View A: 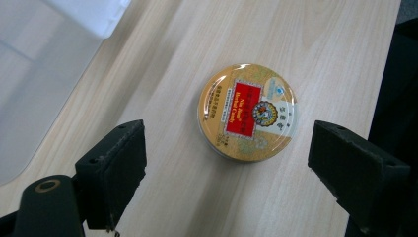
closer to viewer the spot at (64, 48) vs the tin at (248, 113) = tin at (248, 113)
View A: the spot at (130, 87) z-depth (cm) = 17.6
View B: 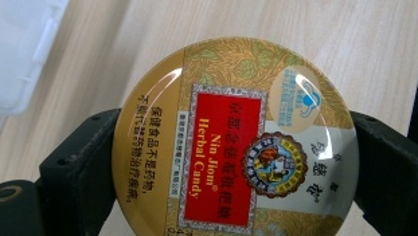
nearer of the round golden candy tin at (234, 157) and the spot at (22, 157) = round golden candy tin at (234, 157)
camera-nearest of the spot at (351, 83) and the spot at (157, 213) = spot at (157, 213)
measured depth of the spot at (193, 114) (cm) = 7.9
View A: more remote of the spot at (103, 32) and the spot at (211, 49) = spot at (211, 49)
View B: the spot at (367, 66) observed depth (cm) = 18.3
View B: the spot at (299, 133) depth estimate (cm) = 7.9
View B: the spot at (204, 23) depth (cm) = 18.1
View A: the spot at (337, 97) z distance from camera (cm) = 17.8
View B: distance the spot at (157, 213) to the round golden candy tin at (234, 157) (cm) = 2.6
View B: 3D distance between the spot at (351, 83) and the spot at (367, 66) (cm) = 1.6
